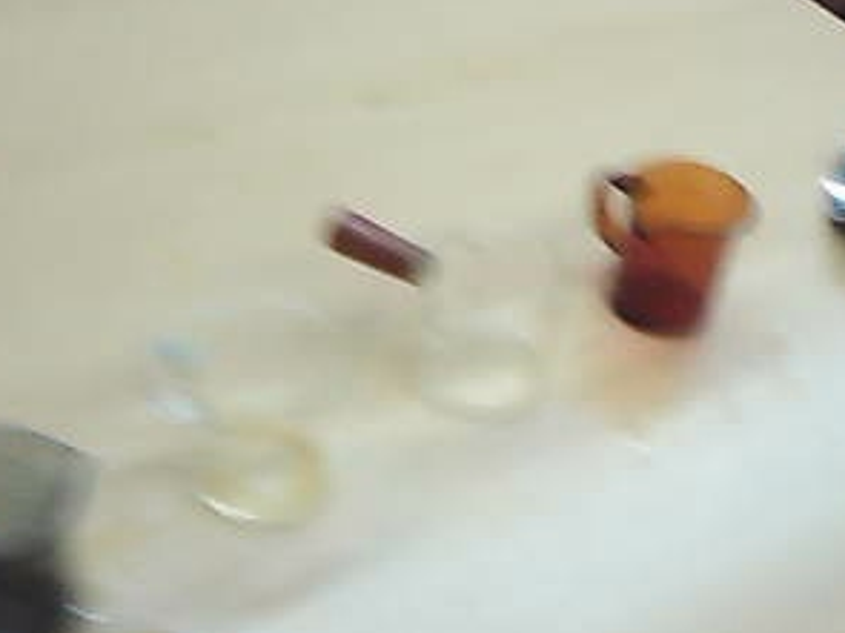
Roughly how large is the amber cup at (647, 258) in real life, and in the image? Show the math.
Physical size ≈ 8.0 cm
Edge pixels: (620, 320), (691, 160)
Size in pixels = √((691 - 620)² + (320 - 160)²) = 175 px
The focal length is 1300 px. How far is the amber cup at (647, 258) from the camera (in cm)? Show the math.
Distance from the camera = focal length × physical size / size in pixels = 1300 × 8.0 / 175 = 59.4 cm
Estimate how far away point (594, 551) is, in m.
0.488
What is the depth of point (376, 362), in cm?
54.6
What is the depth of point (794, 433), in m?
0.558
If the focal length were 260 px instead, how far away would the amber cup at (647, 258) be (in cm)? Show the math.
Distance from the camera = focal length × physical size / size in pixels = 260 × 8.0 / 175 = 11.9 cm
